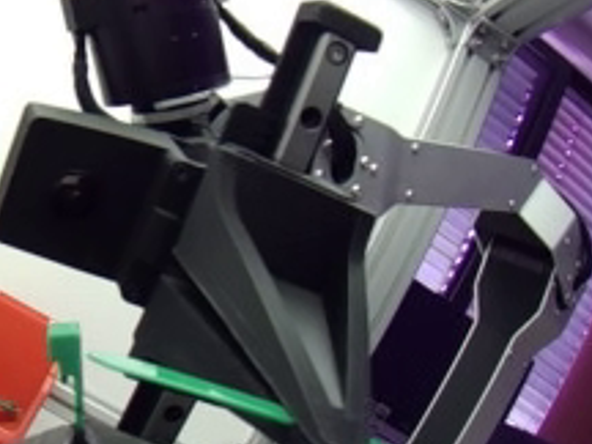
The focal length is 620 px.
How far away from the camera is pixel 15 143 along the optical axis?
0.575 feet

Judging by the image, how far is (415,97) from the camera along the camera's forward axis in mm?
876

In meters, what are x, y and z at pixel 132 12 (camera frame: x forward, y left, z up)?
(0.217, 0.056, 0.079)

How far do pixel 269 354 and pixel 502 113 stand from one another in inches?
114.61

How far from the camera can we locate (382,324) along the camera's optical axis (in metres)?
0.82

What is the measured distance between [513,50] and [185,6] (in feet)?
2.40

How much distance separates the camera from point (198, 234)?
152mm

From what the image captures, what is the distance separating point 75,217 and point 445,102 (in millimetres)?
746

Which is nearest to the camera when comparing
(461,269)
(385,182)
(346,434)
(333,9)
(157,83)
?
(346,434)

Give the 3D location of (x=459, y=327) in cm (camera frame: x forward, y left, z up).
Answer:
(190.5, -52.8, -31.1)

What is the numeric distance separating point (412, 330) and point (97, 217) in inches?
69.79

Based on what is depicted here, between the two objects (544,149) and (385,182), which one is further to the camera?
(544,149)

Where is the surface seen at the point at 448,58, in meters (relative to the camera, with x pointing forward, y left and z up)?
(0.869, -0.232, 0.231)

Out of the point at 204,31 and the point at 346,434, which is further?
the point at 204,31

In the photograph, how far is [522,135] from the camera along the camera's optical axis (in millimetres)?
2757

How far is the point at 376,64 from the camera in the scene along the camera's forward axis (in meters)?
0.86

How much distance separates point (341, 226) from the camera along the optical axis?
0.550ft

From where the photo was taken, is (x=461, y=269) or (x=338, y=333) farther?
(x=461, y=269)

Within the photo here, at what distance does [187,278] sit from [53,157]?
55 mm

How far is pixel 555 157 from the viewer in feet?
9.23

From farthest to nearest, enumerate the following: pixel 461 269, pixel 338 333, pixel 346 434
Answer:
pixel 461 269 > pixel 338 333 > pixel 346 434

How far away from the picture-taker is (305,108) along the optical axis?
0.17 metres

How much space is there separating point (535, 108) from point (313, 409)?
2.93 m
